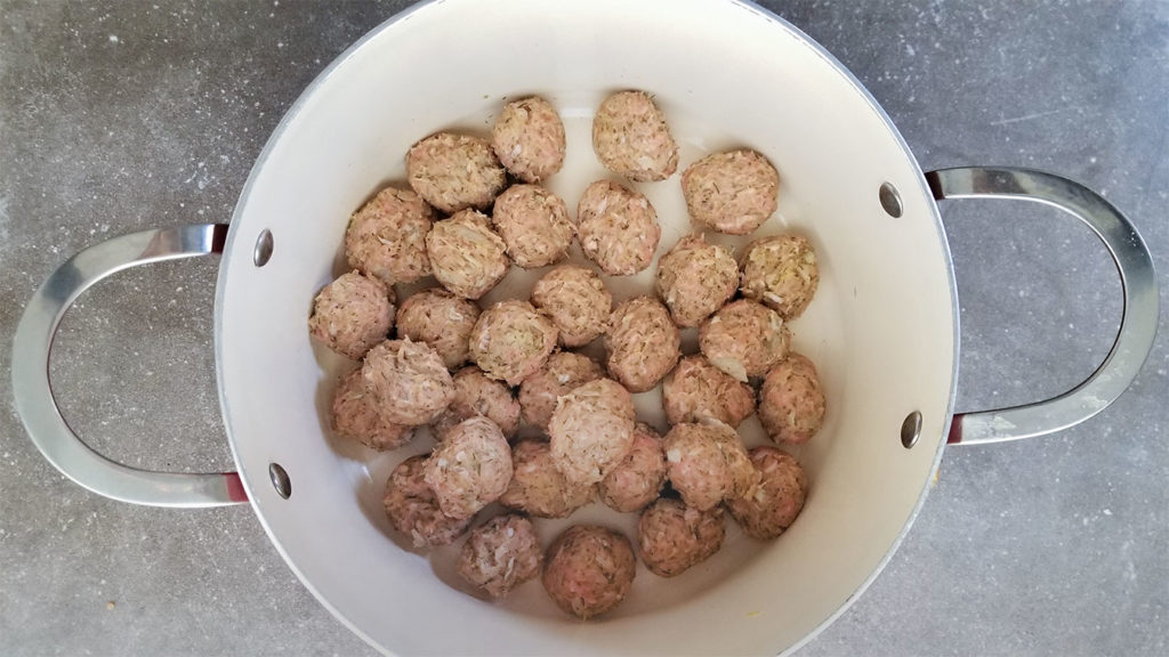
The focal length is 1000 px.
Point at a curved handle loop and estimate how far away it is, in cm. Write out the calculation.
Position in the image: (42, 390)
Edge pixels: (94, 245), (122, 501)
Size in pixels = √((122 − 94)² + (501 − 245)²) = 258 px
Physical size ≈ 8.5 cm
Depth = focal length × physical size / size in pixels = 1000 × 8.5 / 258 = 32.9 cm
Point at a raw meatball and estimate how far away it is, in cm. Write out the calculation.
Position in the image: (591, 430)
Edge pixels: (572, 480), (612, 380)
Size in pixels = √((612 − 572)² + (480 − 380)²) = 108 px
Physical size ≈ 4.2 cm
Depth = focal length × physical size / size in pixels = 1000 × 4.2 / 108 = 38.9 cm
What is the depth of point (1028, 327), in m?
0.484
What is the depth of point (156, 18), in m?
0.476
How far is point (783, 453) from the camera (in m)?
0.423
